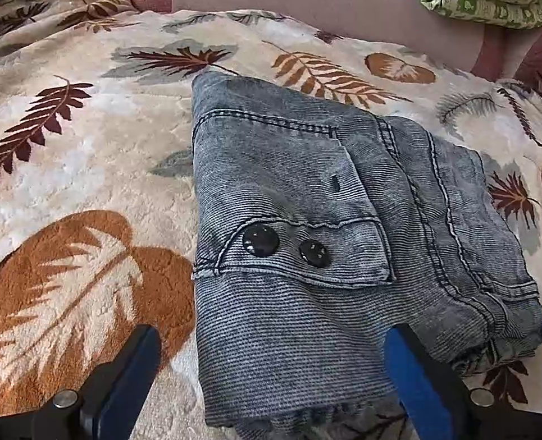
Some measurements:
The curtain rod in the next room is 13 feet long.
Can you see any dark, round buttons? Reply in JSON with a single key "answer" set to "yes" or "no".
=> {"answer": "yes"}
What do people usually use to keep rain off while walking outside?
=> An umbrella
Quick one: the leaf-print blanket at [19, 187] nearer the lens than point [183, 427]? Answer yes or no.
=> No
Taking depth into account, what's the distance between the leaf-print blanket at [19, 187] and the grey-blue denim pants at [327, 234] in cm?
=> 20.3
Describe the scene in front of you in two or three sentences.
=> A folded grey-blue denim garment lies on a cream, fuzzy-looking cloth printed with brown, dark red and grey leaves. The tips of my two dark gripper fingers show at the bottom of the view. Part of a green patterned item is visible at the top right corner.
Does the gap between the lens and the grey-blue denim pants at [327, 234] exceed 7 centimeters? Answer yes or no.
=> Yes
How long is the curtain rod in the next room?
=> The curtain rod in the next room is 13 feet long.
